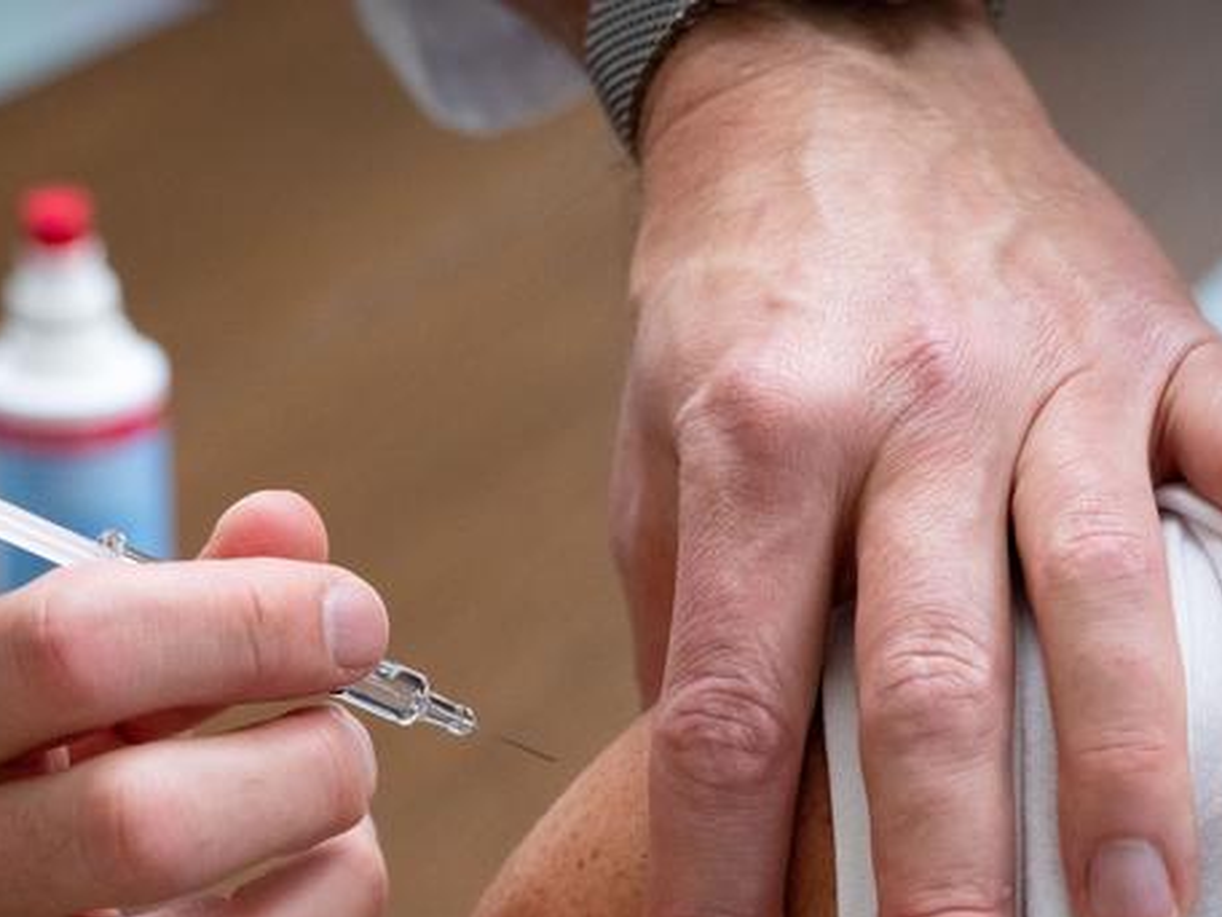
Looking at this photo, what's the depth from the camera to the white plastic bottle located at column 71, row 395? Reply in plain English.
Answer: Estimated at 109.3 cm.
